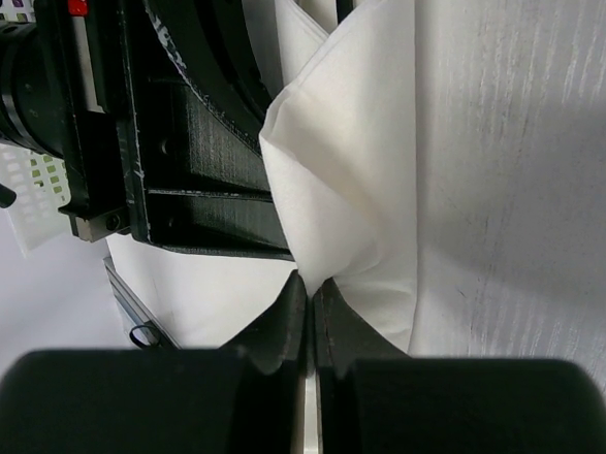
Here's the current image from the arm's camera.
Question: From where the camera is, is the surface at (470, 342) the more distant one compared to the surface at (514, 93)?
Answer: Yes.

Question: Let me know the depth of the surface at (544, 111).
Answer: 3.9 in.

Question: Estimate the distance from the camera to the surface at (39, 198).
Answer: 14.5 in.

Question: Compute the depth of the surface at (405, 189) in camera coordinates.
Answer: 5.4 in.

